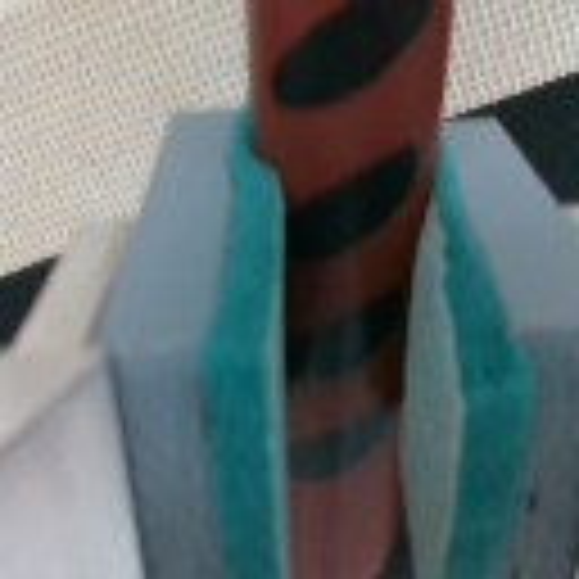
Find the distance between the striped stick at pixel [341, 205] and the camera. Answer in centimeters. -> 6.9 cm from the camera.
How much distance lies between the surface at [296, 156] and the striped stick at pixel [341, 205], point to point in centimeters? -> 0.7 cm or so.
Let me know the depth of the surface at [296, 156]. Answer in centimeters. -> Approximately 6.9 cm.
What's the range from the camera to the surface at [341, 260] in centimeters? -> About 7.2 cm from the camera.
What distance is there between the surface at [314, 110] and the surface at [350, 264] in centimeters? -> Somewhere around 1.6 cm.
depth of the surface at [327, 332]
Answer in centimeters. -> Roughly 7.5 cm.
Please report the distance between the lens and the surface at [314, 110]. Answer in centimeters. -> 6.6 cm from the camera.
